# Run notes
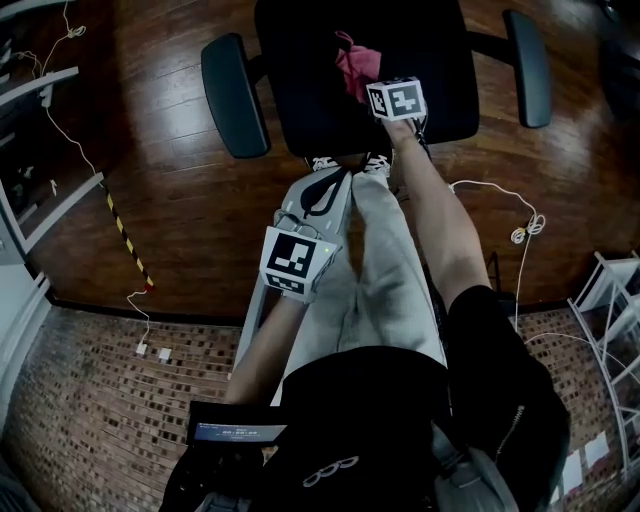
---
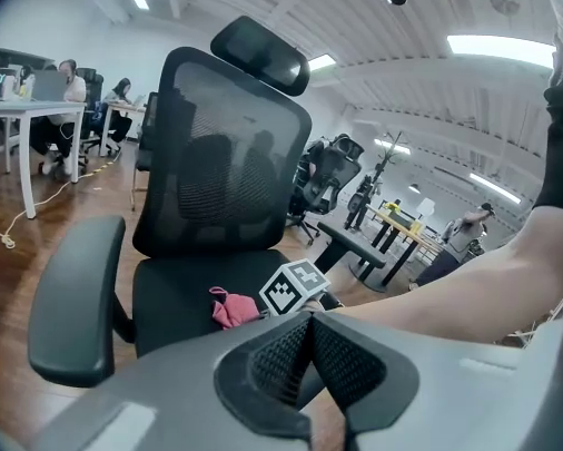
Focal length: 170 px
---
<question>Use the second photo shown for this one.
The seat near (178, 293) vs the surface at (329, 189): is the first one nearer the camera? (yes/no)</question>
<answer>yes</answer>
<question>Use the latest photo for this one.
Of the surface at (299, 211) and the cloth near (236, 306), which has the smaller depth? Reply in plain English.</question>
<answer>The surface at (299, 211) and the cloth near (236, 306) differ in depth, and the closer of them is the cloth near (236, 306).</answer>
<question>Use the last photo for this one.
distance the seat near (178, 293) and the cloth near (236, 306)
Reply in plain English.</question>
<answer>The Euclidean distance from the seat near (178, 293) to the cloth near (236, 306) measures 0.132 m.</answer>
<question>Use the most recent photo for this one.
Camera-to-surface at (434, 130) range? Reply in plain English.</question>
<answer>The z-distance from the camera to the surface at (434, 130) is 2.155 m.</answer>
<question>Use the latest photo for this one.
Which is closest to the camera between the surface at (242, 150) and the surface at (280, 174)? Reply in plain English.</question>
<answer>Between the surface at (280, 174) and the surface at (242, 150), the nearer to the camera turns out to be the surface at (242, 150).</answer>
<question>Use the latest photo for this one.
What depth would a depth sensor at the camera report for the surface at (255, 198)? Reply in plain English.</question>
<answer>The camera sees the surface at (255, 198) at a depth of 0.505 m.</answer>
